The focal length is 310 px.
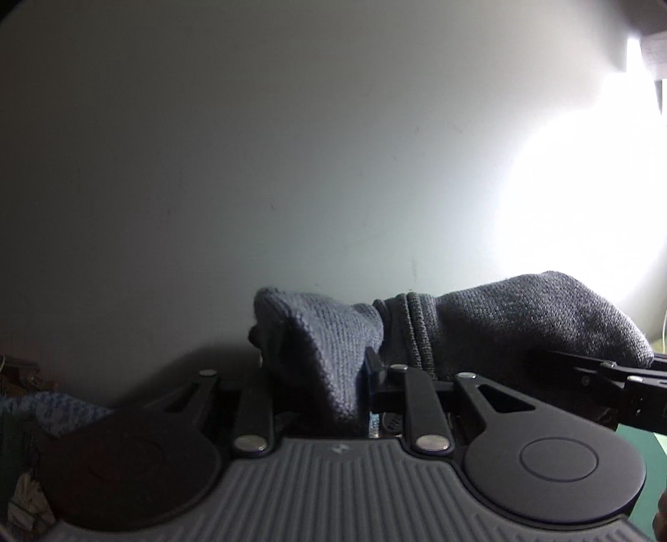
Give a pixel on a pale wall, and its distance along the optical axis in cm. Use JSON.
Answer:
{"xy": [292, 146], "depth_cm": 36.1}

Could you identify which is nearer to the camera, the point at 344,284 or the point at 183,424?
the point at 183,424

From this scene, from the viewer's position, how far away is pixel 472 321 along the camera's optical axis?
16.0cm

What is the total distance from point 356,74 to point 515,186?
28.6cm

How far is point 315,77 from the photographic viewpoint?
319 millimetres

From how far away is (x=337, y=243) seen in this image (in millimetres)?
430

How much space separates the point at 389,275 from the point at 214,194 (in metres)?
0.279

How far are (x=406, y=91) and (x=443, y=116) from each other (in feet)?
0.198

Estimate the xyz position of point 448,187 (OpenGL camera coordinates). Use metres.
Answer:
(0.148, 0.127, -0.406)

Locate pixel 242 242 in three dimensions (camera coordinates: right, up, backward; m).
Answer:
(-0.142, 0.049, -0.415)

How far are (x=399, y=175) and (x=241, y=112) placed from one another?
0.222 meters

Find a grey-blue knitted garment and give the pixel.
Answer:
(329,354)

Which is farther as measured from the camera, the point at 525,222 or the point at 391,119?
the point at 525,222

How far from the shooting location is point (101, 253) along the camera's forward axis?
0.390m

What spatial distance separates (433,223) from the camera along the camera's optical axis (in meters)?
0.430

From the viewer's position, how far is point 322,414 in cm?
9.3

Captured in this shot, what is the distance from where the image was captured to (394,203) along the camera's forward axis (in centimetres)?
41.0

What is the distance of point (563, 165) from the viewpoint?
15.58 inches

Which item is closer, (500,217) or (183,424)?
(183,424)
